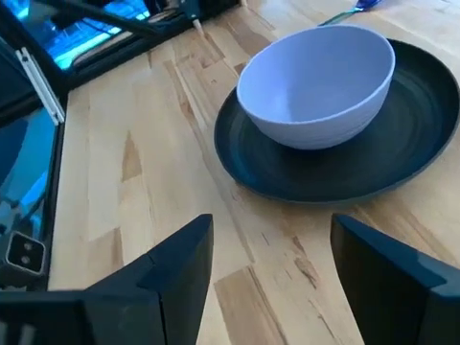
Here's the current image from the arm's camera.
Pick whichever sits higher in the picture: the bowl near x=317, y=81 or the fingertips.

the bowl near x=317, y=81

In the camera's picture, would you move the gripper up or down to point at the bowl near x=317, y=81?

up

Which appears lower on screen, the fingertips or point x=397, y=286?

point x=397, y=286

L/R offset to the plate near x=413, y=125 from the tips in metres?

0.160 m to the right

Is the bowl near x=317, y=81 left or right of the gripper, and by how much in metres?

0.072 m to the right

